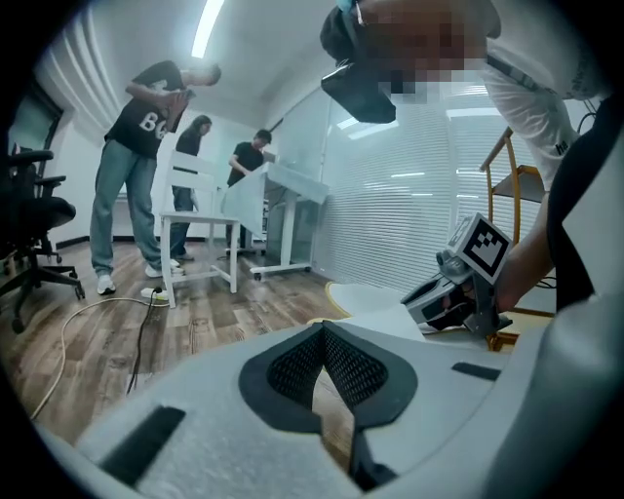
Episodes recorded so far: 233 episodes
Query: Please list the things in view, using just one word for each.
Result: People, chairs, desk, floor, cables, light, gripper, marker
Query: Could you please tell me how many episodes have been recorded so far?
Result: So far, 233 episodes have been recorded.
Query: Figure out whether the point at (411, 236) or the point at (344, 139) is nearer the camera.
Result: The point at (411, 236).
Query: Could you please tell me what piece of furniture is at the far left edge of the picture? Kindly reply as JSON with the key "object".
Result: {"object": "black office chair"}
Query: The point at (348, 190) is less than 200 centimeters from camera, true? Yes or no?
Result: Yes.
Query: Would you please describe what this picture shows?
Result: A wide-angle view from a gripper shows a room with a wood-look floor, several people standing, some chairs and a white desk, while a person at the right leans over holding a device with a black-and-white square marker.
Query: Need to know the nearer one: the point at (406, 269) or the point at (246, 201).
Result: The point at (406, 269).
